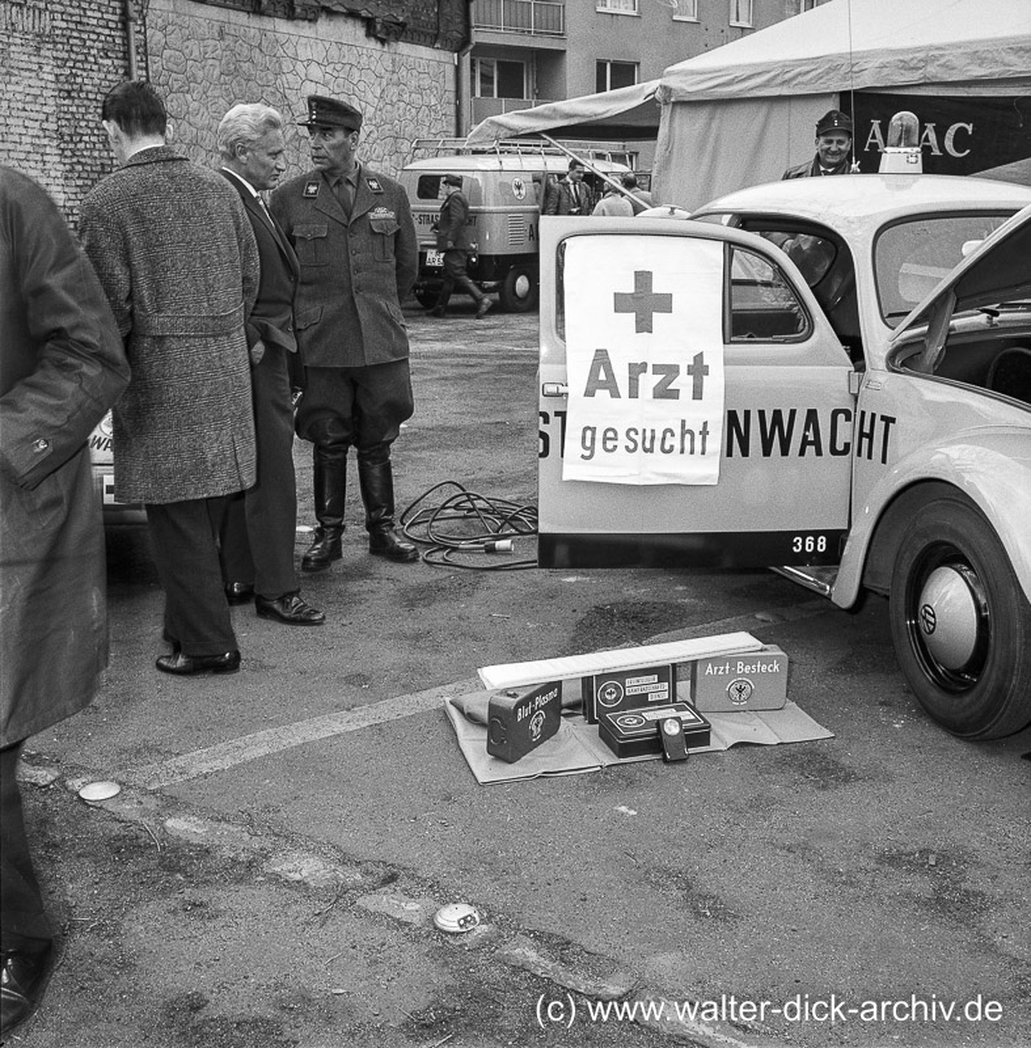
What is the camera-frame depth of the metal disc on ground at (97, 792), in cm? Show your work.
Edge pixels: (81, 799), (117, 784)
True size across the line of sight ≈ 11.9 cm
Apparent size = sqrt((117 - 81)^2 + (799 - 784)^2) = 39 px
Focal length ≈ 1310 px
Distance = focal length * true size / apparent size = 1310 * 11.9 / 39 = 399.7 cm
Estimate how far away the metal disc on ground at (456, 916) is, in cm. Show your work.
Edge pixels: (433, 920), (480, 918)
True size across the line of sight ≈ 11.7 cm
Apparent size = sqrt((480 - 433)^2 + (920 - 918)^2) = 47 px
Distance = focal length * true size / apparent size = 1310 * 11.7 / 47 = 326.1 cm
